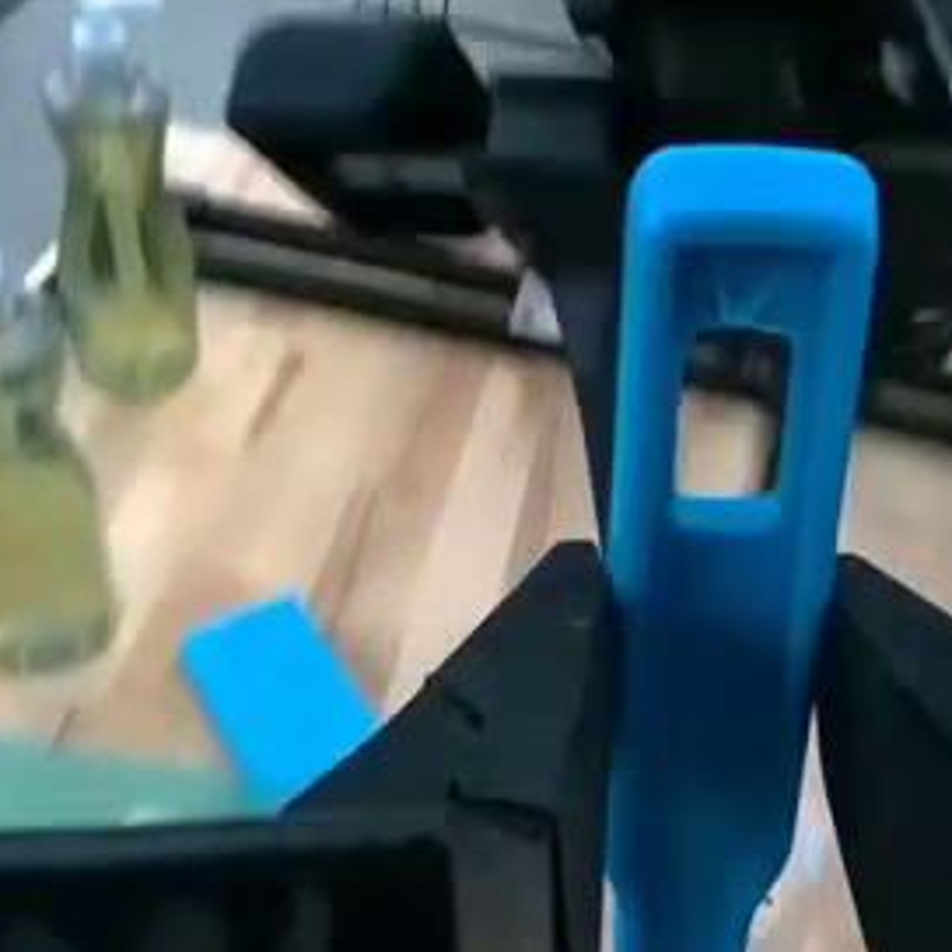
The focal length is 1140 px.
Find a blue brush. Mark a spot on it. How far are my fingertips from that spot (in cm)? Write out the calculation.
Where the fingertips would meet: pixel (728, 600), depth ≈ 11.0 cm
Blue brush: pixel (747, 215), depth ≈ 8.5 cm
Forward = object depth - fingertip depth = 8.5 - 11.0 = -2.5 cm
Right of the fingertips ≈ -0.1 cm
Down from the fingertips ≈ -3.3 cm
Straight-line distance = √(forward² + right² + down²) = √((-2.5)² + (-0.1)² + (-3.3)²) = 4.1 cm
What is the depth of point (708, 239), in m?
0.086
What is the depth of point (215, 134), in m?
0.914
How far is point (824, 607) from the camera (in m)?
0.098
